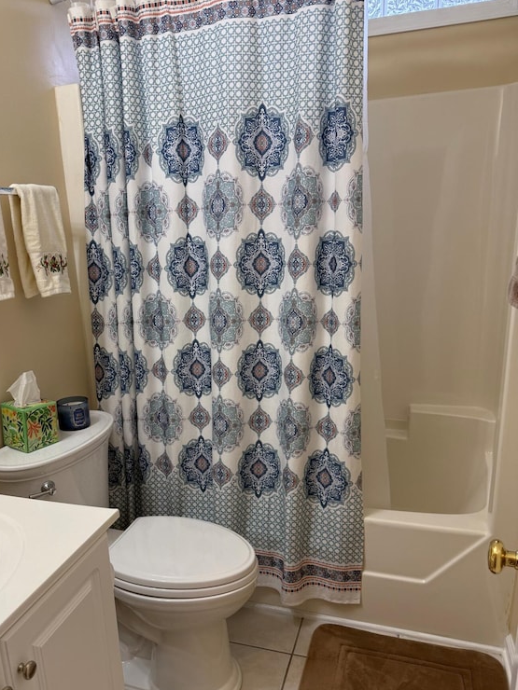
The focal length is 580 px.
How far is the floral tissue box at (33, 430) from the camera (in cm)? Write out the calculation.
Edges: (1, 427), (59, 427)
Actual size: about 16.4 cm
Size in pixels = 59 - 1 = 58 px
Distance = focal length * actual size / size in pixels = 580 * 16.4 / 58 = 164.0 cm
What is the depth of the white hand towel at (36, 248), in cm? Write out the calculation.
Edges: (31, 184), (48, 296)
Actual size: about 33.4 cm
Size in pixels = sqrt((48 - 31)^2 + (296 - 184)^2) = 113 px
Distance = focal length * actual size / size in pixels = 580 * 33.4 / 113 = 171.4 cm
